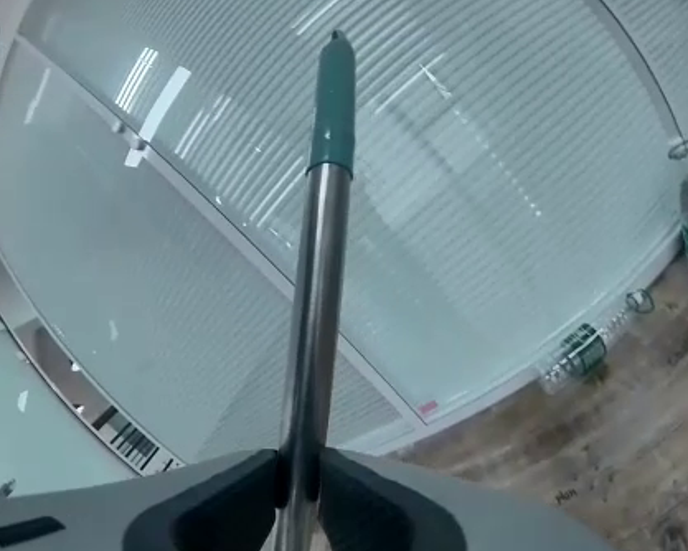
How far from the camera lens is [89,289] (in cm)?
63.5

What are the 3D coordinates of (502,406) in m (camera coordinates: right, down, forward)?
(0.423, 0.314, 0.548)

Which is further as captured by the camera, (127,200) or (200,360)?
(200,360)

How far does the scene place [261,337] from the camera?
0.634m

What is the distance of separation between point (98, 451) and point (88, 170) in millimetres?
1966

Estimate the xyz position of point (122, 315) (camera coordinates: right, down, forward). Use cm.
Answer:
(-75.9, 10.8, 65.2)

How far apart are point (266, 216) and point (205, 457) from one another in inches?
43.02

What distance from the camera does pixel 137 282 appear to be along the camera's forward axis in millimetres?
613

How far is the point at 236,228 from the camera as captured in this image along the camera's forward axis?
544 mm

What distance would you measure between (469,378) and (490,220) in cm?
38.6

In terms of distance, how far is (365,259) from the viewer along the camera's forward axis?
547 mm

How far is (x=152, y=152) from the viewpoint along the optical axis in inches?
19.70

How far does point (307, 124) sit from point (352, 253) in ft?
0.918

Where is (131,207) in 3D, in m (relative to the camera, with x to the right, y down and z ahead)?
(-0.576, -0.222, 0.550)

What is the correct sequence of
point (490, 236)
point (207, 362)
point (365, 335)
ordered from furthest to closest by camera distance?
point (207, 362), point (365, 335), point (490, 236)

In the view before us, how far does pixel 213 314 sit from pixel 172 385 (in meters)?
0.402

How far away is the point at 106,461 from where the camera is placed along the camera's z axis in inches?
38.72

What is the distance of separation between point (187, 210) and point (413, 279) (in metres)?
0.560

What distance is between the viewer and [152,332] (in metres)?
0.662

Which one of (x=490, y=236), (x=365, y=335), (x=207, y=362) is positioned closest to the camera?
(x=490, y=236)

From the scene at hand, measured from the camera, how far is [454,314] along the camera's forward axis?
0.559 metres
